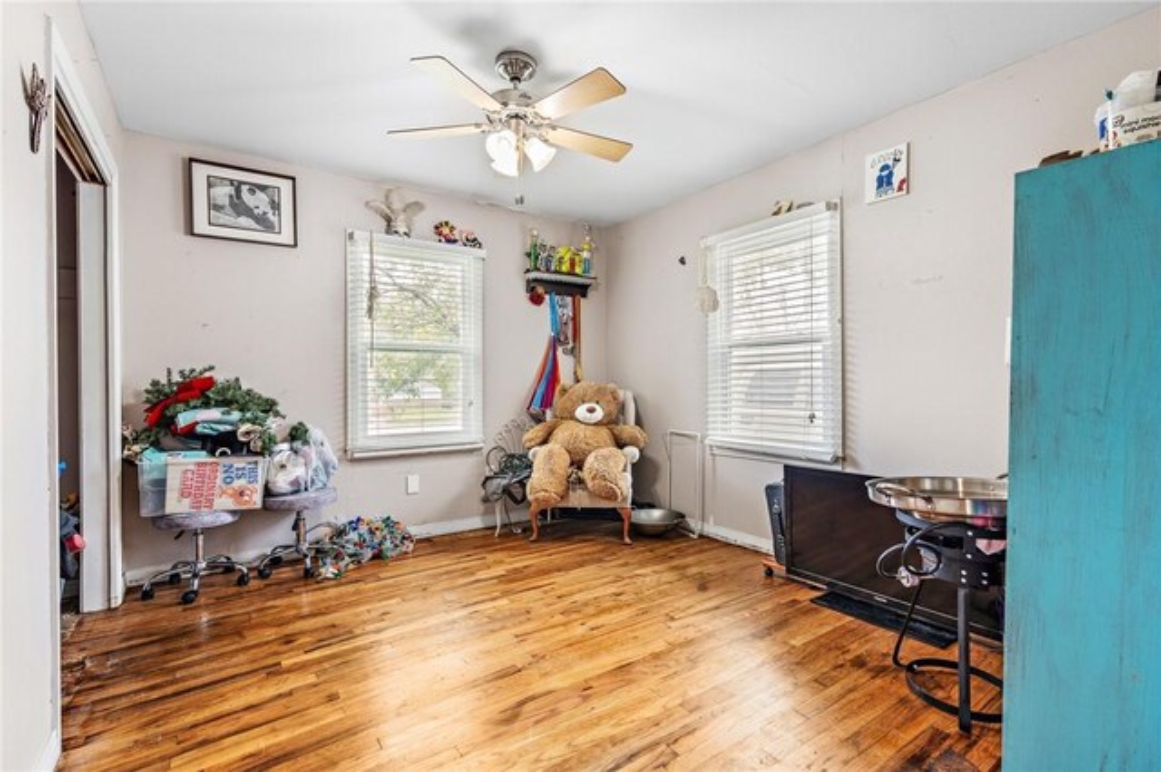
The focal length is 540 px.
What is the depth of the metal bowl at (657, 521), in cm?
393.6
